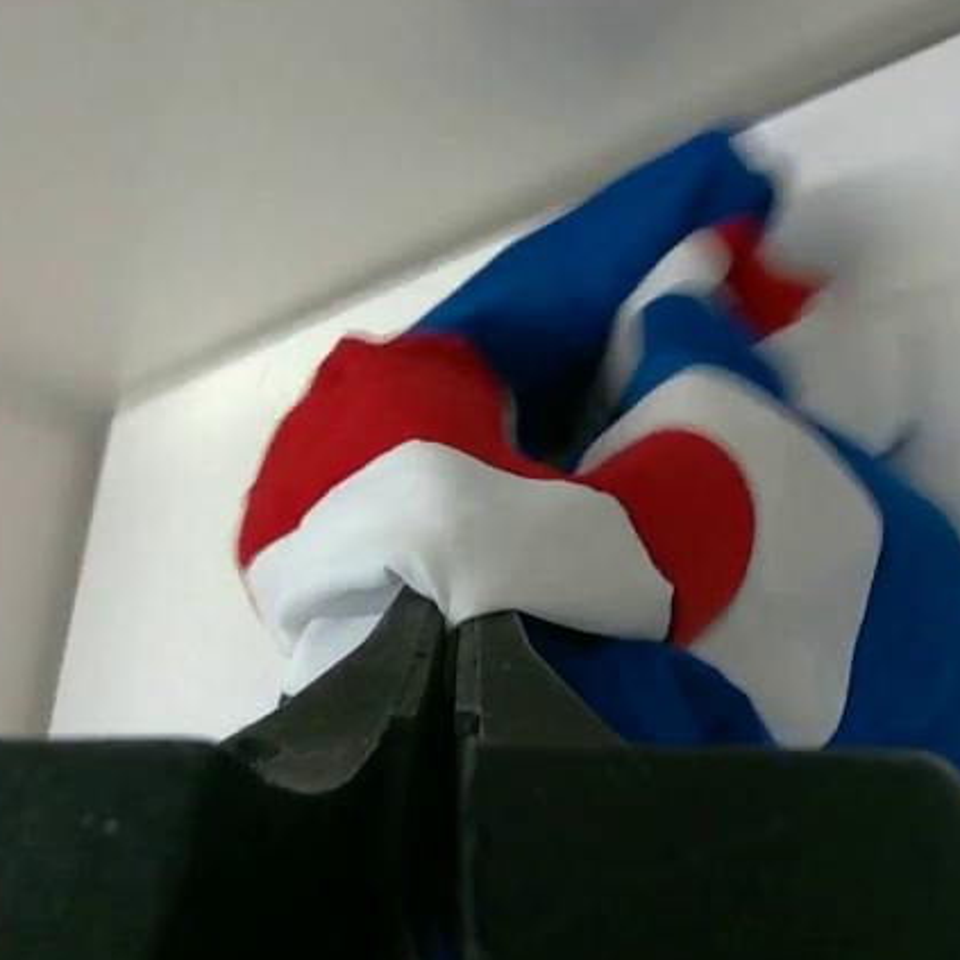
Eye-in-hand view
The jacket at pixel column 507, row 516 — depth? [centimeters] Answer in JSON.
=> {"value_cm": 13.7}
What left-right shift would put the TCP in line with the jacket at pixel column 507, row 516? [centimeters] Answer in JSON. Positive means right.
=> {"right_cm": 0.8}
